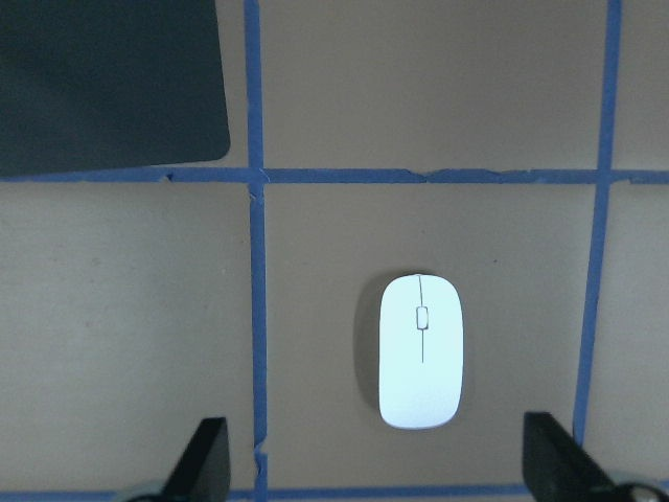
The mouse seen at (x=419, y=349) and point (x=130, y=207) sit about 8.6 in from each other.
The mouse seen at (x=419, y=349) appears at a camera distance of 12.9 in.
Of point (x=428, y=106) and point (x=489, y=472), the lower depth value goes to point (x=428, y=106).
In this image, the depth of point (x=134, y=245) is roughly 13.1 in.
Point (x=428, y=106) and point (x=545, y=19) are 3.7 in apart.
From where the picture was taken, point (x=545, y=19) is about 12.4 in away.
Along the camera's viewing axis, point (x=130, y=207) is 12.9 in out.
